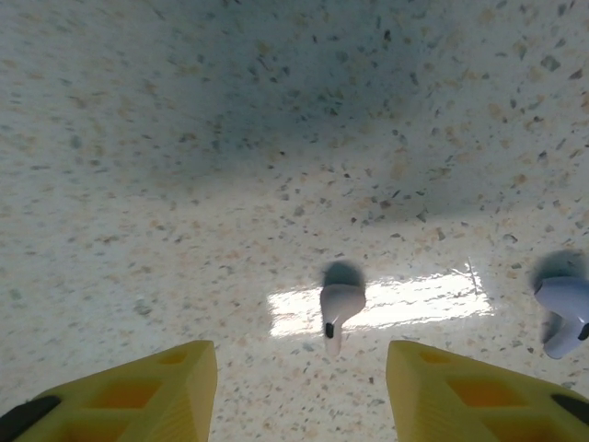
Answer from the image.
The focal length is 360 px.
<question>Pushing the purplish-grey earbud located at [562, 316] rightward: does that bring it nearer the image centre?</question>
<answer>no</answer>
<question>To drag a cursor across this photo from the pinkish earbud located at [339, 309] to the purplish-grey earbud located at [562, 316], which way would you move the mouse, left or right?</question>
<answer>right</answer>
